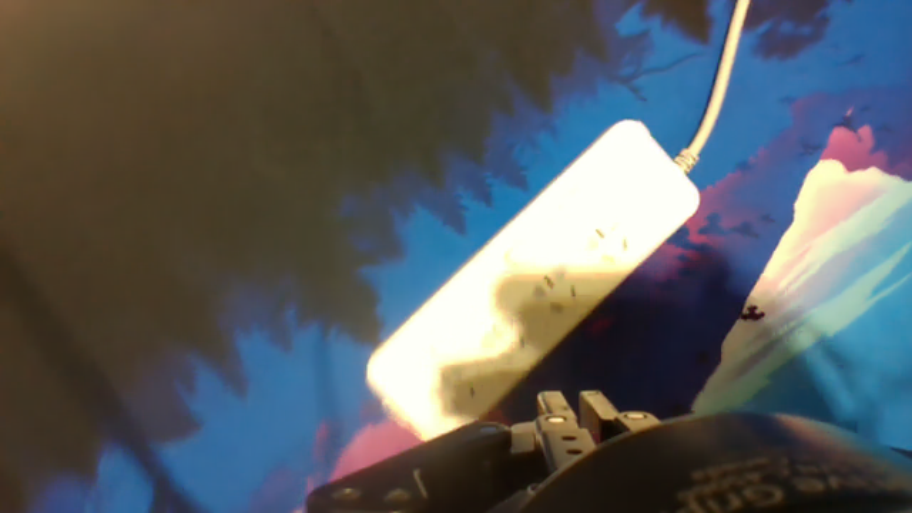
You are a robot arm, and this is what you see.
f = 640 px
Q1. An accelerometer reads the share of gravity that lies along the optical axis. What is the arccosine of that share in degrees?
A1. about 5°

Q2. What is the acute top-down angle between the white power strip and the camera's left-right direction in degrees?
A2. about 44°

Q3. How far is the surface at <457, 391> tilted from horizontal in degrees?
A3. about 4°

